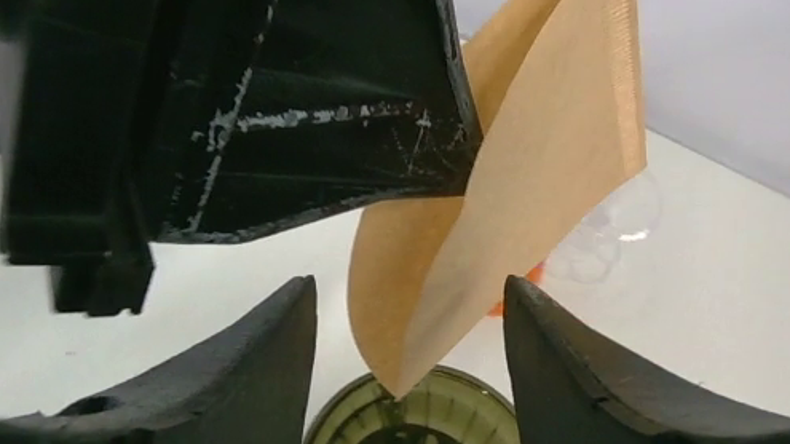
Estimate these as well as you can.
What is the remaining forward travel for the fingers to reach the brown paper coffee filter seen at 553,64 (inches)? The gripper's remaining advance to be level with the brown paper coffee filter seen at 553,64 is 1.2in.
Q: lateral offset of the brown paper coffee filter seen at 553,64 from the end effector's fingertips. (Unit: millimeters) Centering the tool tip on the brown paper coffee filter seen at 553,64 calls for a sideways translation of 32mm to the right.
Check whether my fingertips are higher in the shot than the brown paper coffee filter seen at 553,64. No.
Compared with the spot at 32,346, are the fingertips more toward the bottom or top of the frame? The fingertips are nearer the top of the frame than the spot at 32,346.
